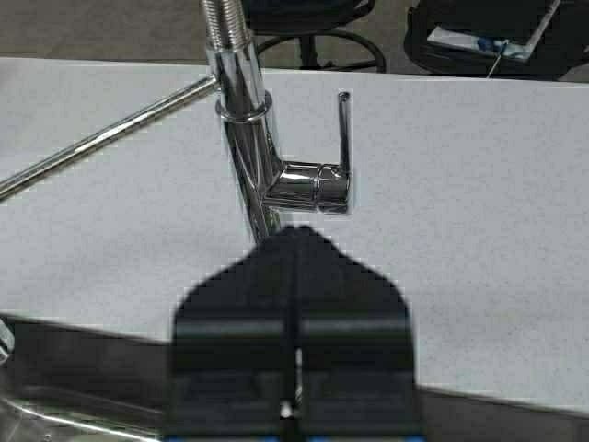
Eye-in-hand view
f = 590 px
Quick check: how far is the surface at (286, 134) from the surface at (99, 255)? Report lengths in centimeters. Leave out the unit. 27.0
What distance separates the surface at (291, 121) from the camera? Report lengths in centimeters. Leave out the unit. 77.4
Tell me the distance from the viewpoint to the surface at (56, 49). Report lengths in centimeters. Leave out the unit. 263.7
how far away is the surface at (538, 148) from the camera in this shot
Report lengths in centimeters. Leave out the unit. 70.2
the camera and the surface at (99, 255) more than 46 centimetres apart? Yes or no? Yes
